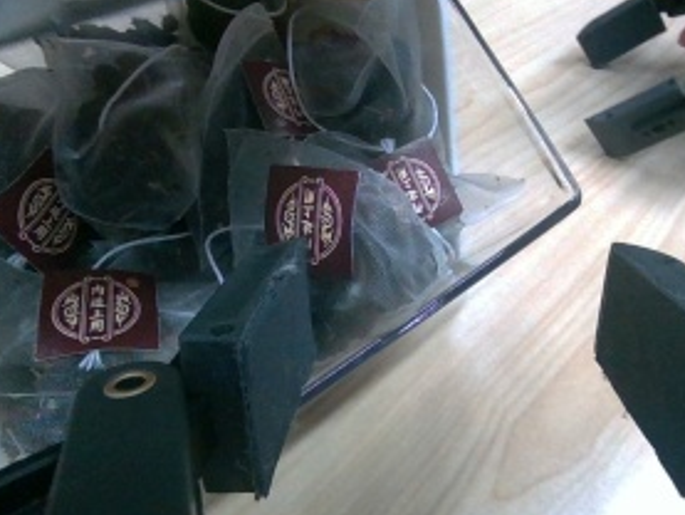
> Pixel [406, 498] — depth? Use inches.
About 6.0 in.
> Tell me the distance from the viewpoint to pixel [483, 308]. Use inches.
Roughly 7.5 in.
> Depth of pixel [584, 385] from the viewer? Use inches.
About 6.7 in.
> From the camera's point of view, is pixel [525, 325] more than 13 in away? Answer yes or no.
No
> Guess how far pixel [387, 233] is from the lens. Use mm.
Looks like 120 mm.
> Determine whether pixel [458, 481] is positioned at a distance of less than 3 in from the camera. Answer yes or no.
No
